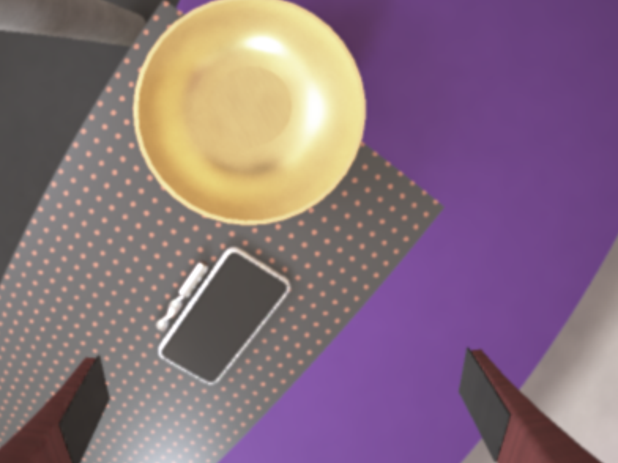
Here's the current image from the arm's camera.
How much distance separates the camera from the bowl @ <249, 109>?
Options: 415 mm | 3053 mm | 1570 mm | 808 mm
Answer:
415 mm
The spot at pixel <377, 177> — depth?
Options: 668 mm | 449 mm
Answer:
449 mm
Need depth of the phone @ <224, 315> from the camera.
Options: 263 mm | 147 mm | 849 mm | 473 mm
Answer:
473 mm
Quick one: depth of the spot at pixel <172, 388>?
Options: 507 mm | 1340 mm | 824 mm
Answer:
507 mm
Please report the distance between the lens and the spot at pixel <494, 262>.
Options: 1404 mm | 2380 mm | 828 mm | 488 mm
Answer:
488 mm
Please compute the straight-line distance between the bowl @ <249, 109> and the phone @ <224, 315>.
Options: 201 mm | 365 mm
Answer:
201 mm
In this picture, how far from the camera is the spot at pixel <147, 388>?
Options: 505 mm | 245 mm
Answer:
505 mm
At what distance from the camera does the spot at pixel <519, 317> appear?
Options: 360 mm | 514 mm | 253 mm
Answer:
514 mm
